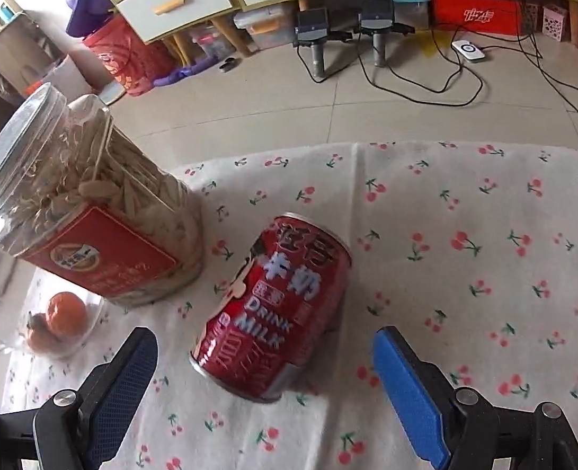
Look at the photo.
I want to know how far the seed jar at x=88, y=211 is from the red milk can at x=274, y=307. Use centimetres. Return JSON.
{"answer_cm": 10.1}
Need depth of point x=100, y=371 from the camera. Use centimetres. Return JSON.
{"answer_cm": 7.6}
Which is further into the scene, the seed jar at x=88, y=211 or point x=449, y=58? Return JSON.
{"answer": "point x=449, y=58"}
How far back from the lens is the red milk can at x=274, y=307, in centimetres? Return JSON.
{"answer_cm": 13.4}
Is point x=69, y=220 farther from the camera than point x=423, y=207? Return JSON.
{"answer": false}
